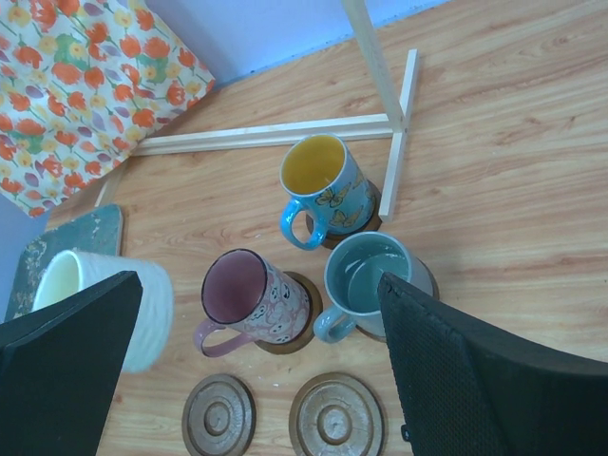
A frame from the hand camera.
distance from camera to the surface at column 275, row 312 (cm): 45.2
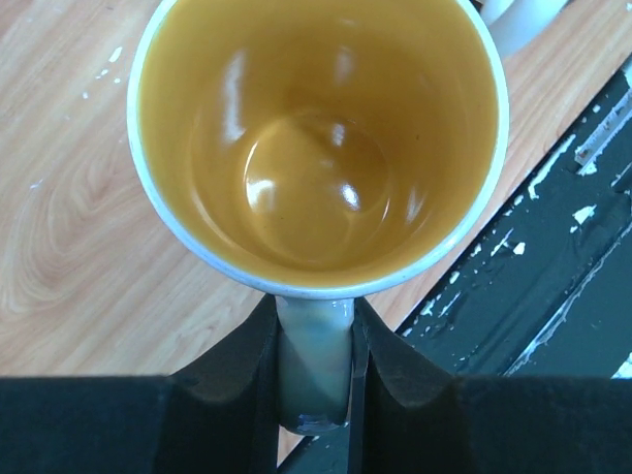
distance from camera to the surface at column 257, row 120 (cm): 14.7
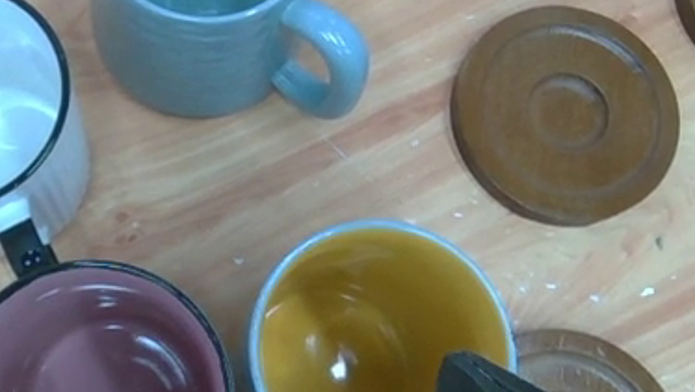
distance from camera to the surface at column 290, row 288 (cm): 31.7
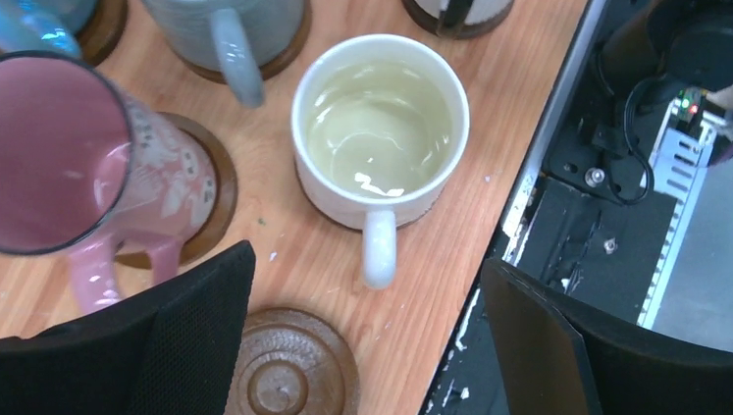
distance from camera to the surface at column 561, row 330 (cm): 8.8
